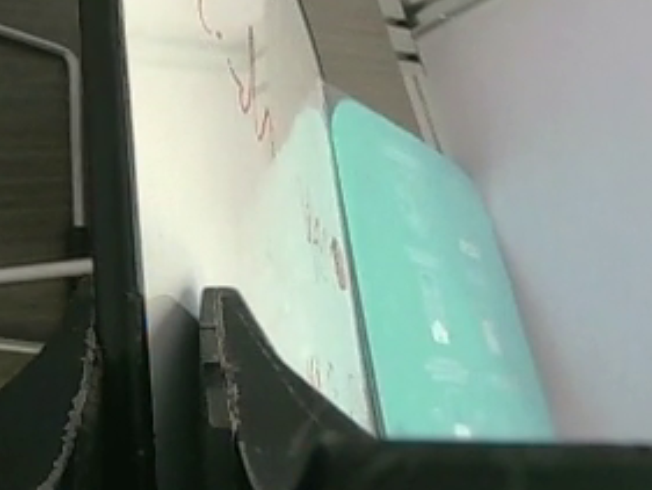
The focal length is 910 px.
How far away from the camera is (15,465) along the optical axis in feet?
0.250

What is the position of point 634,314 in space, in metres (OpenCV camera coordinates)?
(0.216, 0.048, 0.690)

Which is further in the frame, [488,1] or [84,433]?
[488,1]

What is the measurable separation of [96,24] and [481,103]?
63.3 cm

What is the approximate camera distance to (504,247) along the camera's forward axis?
747mm

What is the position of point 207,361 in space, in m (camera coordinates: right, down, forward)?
(-0.014, 0.014, 0.110)

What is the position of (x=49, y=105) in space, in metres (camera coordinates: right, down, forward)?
(-0.129, -0.065, 0.410)

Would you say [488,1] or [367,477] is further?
[488,1]

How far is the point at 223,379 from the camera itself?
10.3cm

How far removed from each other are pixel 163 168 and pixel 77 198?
27.4cm

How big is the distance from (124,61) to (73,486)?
81 millimetres

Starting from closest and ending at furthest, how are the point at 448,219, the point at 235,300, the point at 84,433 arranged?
the point at 84,433 → the point at 235,300 → the point at 448,219

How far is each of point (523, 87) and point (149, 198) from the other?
2.053 feet

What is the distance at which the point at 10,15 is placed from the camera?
407mm

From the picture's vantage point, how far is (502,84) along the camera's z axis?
735 millimetres

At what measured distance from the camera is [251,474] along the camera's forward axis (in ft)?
0.251

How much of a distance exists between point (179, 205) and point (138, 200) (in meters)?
0.022

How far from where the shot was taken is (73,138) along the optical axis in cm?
41.5

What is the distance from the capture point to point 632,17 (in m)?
0.669

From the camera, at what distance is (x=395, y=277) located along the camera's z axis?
1.705 ft

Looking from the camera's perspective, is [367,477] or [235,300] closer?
[367,477]

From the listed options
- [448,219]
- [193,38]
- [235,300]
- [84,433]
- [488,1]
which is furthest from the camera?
[488,1]

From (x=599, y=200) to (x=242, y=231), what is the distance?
541 millimetres
